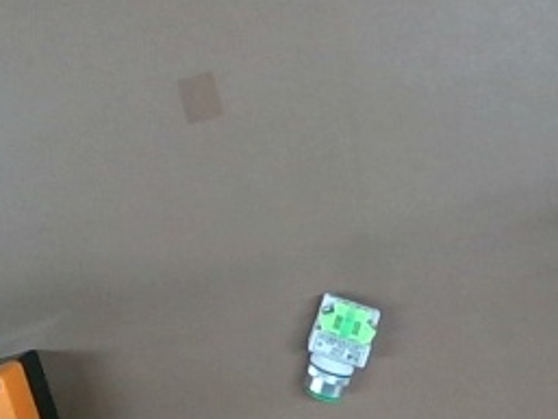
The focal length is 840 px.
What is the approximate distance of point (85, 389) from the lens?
1.838 feet

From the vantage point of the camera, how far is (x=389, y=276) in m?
0.548

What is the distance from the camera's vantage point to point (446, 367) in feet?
1.811

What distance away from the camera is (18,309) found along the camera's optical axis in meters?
0.557

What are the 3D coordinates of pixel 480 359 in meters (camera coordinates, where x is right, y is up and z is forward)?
(0.133, -0.098, 0.551)

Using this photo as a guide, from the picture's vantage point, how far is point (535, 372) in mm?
551

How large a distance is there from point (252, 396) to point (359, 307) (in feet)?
0.313

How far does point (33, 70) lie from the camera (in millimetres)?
543

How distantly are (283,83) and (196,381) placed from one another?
20.1cm

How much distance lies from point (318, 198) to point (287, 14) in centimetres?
12.0

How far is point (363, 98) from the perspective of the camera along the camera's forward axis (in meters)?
0.538

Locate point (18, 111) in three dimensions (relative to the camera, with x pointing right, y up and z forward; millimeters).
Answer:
(-166, 63, 546)

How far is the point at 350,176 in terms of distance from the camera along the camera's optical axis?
1.781 ft

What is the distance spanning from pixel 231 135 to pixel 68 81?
0.110 meters

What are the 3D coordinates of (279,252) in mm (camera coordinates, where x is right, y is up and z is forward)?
(1, -28, 549)

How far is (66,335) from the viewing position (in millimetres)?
557

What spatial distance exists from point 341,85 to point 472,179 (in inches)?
4.09

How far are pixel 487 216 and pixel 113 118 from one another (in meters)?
0.249
